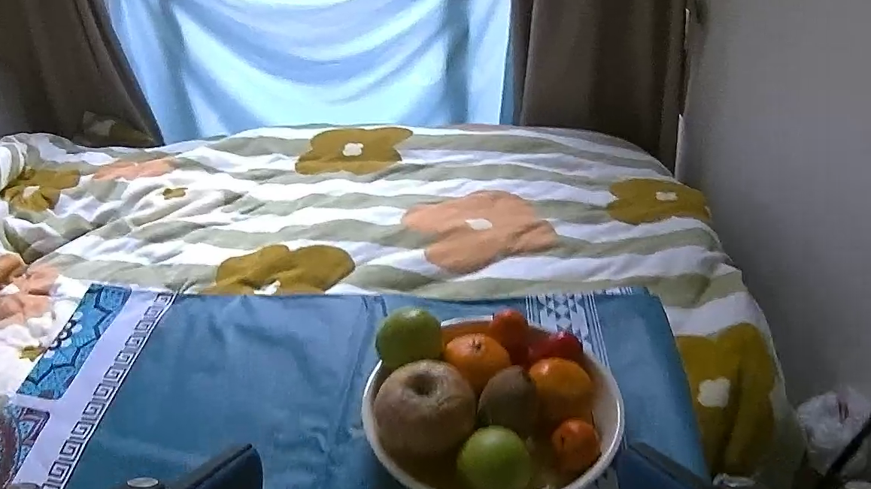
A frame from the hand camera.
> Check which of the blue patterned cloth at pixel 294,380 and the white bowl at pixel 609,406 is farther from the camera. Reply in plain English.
Given the blue patterned cloth at pixel 294,380 and the white bowl at pixel 609,406, the farther one from the lens is the blue patterned cloth.
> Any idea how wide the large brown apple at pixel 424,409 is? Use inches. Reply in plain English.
The large brown apple at pixel 424,409 has a width of 2.9 inches.
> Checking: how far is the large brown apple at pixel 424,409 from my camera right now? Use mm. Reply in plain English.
The large brown apple at pixel 424,409 sits 378 millimetres from the camera.
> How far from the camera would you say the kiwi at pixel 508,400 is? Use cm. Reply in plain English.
The distance between the lens and the kiwi at pixel 508,400 is 39.6 centimetres.
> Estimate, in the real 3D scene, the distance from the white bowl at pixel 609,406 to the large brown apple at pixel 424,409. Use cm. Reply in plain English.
The vector from the white bowl at pixel 609,406 to the large brown apple at pixel 424,409 has a length of 15.5 centimetres.
